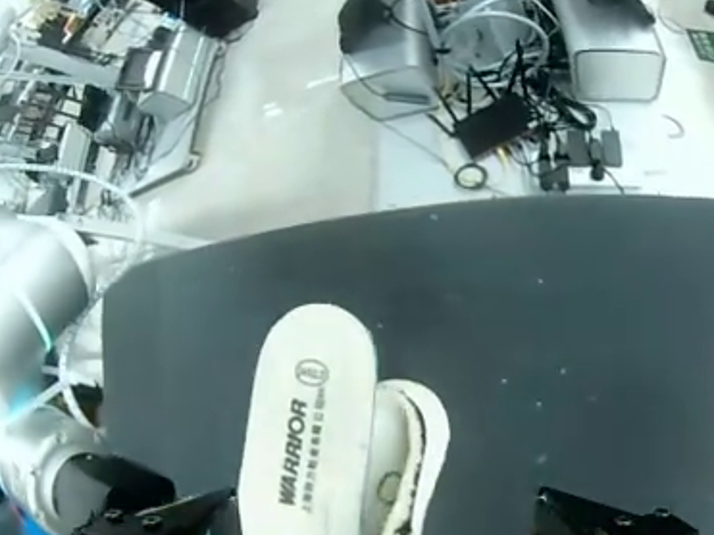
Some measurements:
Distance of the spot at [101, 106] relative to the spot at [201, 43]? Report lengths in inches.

28 inches.

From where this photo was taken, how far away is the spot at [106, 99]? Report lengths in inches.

74 inches.

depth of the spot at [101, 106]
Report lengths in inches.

74 inches.

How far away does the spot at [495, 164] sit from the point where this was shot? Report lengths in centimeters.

98 centimeters.

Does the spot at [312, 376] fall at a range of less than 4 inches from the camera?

Nope.

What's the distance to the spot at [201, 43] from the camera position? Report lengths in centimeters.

174 centimeters.

